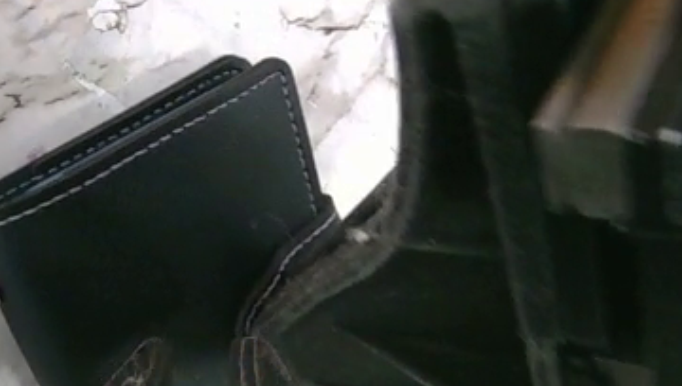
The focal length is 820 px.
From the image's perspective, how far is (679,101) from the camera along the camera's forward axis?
2.52 inches

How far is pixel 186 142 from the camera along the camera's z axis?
163mm

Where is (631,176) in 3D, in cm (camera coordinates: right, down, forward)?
(2.2, -0.1, 6.5)

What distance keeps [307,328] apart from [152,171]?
1.71 inches

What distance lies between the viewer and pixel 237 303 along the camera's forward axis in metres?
0.180

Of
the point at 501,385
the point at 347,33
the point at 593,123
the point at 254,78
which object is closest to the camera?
the point at 593,123

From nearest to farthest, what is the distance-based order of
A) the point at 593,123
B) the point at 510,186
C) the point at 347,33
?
the point at 593,123 → the point at 510,186 → the point at 347,33

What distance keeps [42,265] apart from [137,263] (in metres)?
0.020

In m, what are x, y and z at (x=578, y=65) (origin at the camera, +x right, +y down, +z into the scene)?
(0.019, -0.010, 0.071)

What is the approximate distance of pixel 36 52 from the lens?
153 mm

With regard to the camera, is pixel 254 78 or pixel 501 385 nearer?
pixel 501 385

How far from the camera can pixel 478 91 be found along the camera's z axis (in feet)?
0.272

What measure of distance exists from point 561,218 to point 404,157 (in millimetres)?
20

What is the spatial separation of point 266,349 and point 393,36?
0.068m

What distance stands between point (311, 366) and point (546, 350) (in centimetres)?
7.4

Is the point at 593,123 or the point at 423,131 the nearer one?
the point at 593,123

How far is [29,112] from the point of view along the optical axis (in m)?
0.154

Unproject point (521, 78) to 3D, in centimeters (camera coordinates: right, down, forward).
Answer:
(1.6, -1.0, 7.9)

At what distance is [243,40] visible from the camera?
19.0 centimetres

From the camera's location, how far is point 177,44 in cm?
17.7

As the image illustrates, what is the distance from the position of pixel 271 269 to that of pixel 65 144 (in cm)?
5.4

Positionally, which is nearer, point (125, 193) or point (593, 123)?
point (593, 123)

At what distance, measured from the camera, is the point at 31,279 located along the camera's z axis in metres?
0.146
